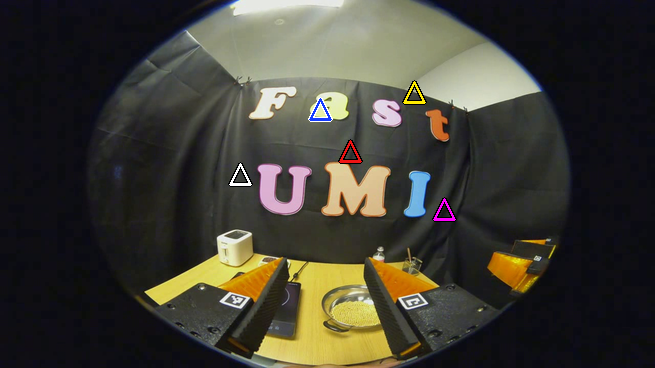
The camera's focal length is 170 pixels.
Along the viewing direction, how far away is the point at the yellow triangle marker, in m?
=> 0.793m.
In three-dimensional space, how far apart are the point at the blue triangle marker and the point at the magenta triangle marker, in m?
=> 0.980m.
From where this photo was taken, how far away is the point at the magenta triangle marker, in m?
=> 0.765m.
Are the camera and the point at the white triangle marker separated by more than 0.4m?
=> Yes.
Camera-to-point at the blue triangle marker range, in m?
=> 0.850m.
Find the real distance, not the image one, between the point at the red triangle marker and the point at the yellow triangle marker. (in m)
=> 0.675m.
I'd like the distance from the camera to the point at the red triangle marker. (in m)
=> 0.819m.
